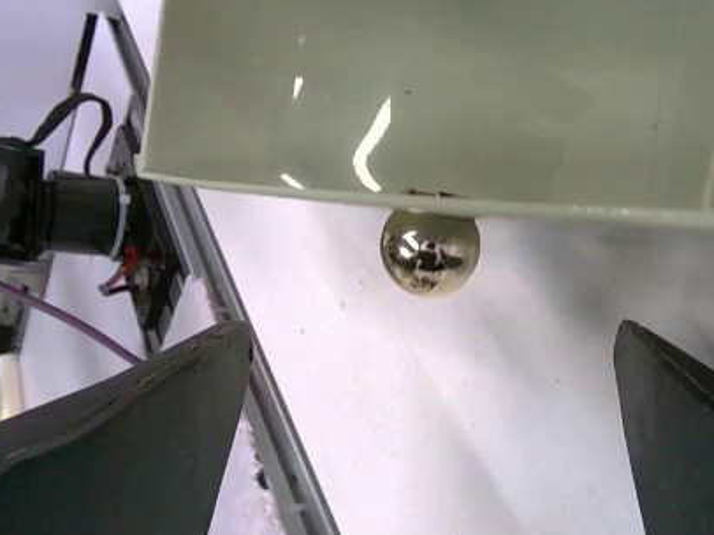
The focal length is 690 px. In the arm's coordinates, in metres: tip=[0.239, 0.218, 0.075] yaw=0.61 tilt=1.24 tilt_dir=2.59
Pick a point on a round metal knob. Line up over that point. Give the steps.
Round metal knob: at (431, 250)
Going straight down, the gripper lands at: (607, 346)
Gap right in the image ≈ 0.000 m
Gap up in the image ≈ 0.018 m
Image right, in the arm's axes = (cos(yaw), sin(yaw)) = (cos(0.61), sin(0.61)) = (0.820, 0.573)
Image up, in the arm's axes = (-sin(yaw), cos(yaw)) = (-0.573, 0.820)
Move = gap right × image right + gap up × image up = 0.000 × (0.820, 0.573) + 0.018 × (-0.573, 0.820) = (-0.010, 0.015) m
Target = tip + move = (0.239, 0.218) + (-0.010, 0.015) = (0.229, 0.233) m
Distance to move = √((-0.010)² + 0.015²) = 0.018 m
Lined up to begin with (within 0.02 m)? 0.018 < 0.02, so yes
